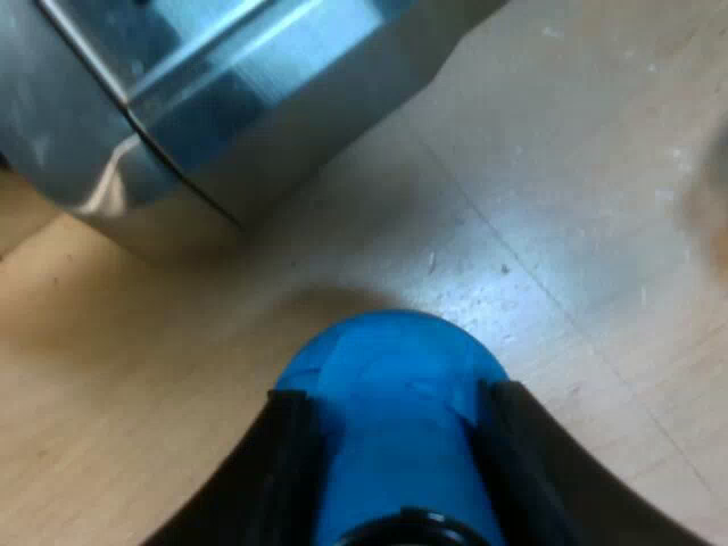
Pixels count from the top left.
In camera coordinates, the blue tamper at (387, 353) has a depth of 0.122 metres.
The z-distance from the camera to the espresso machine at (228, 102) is 0.122 metres.
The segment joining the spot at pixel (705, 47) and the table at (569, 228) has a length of 0.060 metres.
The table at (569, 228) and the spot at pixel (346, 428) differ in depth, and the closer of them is the spot at pixel (346, 428).
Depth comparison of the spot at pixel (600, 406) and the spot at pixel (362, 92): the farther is the spot at pixel (600, 406).
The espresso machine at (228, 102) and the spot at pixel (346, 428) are 0.061 metres apart.
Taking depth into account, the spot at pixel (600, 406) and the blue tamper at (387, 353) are 0.086 metres apart.
